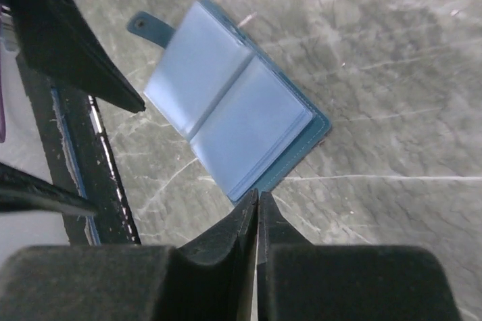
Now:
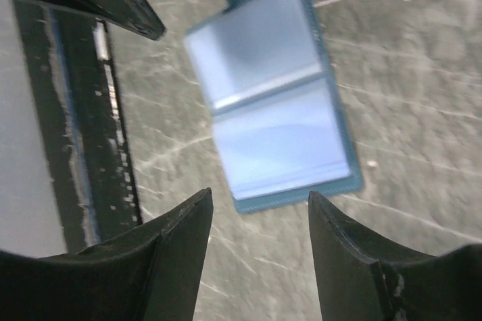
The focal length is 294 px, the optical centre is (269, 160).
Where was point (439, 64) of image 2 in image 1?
[345, 30]
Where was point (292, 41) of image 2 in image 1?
[221, 58]
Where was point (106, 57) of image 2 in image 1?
[100, 130]
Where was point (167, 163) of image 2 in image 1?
[158, 204]
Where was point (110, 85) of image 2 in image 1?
[106, 152]
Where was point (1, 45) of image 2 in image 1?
[30, 150]
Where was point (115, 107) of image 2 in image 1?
[111, 169]
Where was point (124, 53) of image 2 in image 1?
[111, 122]
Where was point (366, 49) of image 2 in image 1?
[283, 44]
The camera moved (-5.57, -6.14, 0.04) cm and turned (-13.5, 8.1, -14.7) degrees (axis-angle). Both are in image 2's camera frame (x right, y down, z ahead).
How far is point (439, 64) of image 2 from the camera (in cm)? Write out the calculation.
Match in image 1: (345, 30)
Lens distortion: small
Corrected for the turn = (345, 30) rotated by (13.5, -8.1, 14.7) degrees = (352, -34)
Shift in y = -34 - 64 = -98 px
Pixels from centre = -34 - 160 = -194 px
Depth = (focal length * move down - pixels from centre * move ahead) / shift = (294 * (-6.14) - (-194) * 0.04) / (-98) = (-1805.16 - (-7.76)) / (-98) = -1797.4 / (-98) = 18.3 cm
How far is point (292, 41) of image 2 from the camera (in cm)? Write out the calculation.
Match in image 1: (221, 58)
Lens distortion: small
Corrected for the turn = (221, 58) rotated by (13.5, -8.1, 14.7) degrees = (210, -49)
Shift in y = -49 - 41 = -90 px
Pixels from centre = -49 - 160 = -209 px
Depth = (focal length * move down - pixels from centre * move ahead) / shift = (294 * (-6.14) - (-209) * 0.04) / (-90) = (-1805.16 - (-8.36)) / (-90) = -1796.8 / (-90) = 20.0 cm
